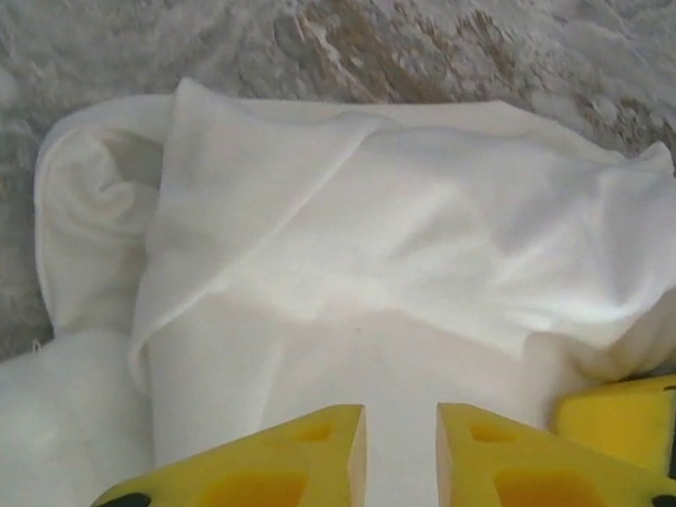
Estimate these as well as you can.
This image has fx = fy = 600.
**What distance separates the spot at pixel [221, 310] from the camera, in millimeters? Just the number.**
148

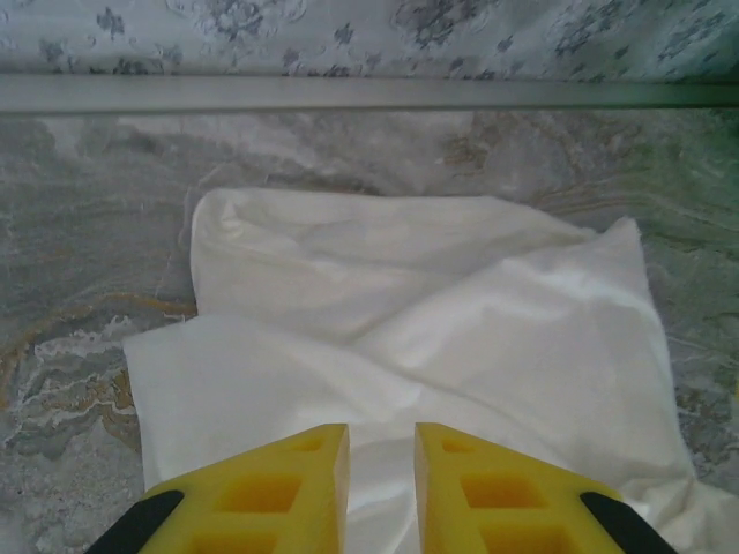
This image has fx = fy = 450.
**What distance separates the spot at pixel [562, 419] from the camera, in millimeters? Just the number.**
215

